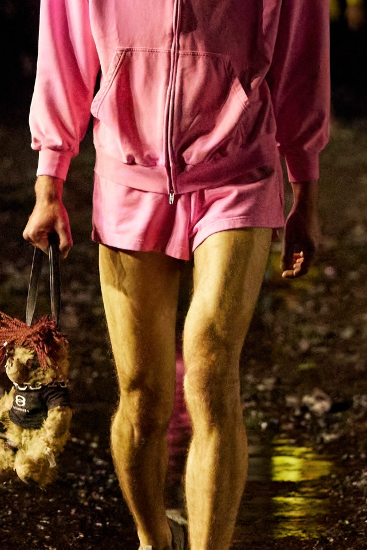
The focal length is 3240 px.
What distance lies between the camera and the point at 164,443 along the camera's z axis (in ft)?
28.0

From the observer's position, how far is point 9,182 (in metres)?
25.4

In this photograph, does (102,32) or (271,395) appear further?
(271,395)

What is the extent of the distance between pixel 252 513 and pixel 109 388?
3.98 meters

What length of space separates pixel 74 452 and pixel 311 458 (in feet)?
3.04

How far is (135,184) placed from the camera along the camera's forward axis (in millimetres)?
8098

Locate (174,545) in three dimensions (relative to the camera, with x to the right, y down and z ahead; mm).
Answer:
(-25, 725, 8717)

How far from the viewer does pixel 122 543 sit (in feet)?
33.7

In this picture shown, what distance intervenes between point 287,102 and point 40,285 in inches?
487

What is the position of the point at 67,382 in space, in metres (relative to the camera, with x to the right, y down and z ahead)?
(-0.30, 0.28, 8.53)

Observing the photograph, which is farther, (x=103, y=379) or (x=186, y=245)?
(x=103, y=379)

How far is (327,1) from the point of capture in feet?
26.9

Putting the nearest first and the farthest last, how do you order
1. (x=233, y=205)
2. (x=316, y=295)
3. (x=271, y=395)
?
(x=233, y=205) < (x=271, y=395) < (x=316, y=295)

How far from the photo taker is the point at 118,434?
8.54m

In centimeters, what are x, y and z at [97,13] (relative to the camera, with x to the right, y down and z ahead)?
(-22, -65, 810)

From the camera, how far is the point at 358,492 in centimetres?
1138

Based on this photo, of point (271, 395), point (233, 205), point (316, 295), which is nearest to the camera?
point (233, 205)

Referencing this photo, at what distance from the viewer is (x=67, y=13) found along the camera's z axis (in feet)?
27.6

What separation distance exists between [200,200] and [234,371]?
440 mm

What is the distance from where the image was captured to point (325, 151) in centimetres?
2953

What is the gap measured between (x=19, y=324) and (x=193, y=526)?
82 centimetres

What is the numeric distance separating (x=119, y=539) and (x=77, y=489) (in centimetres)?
117
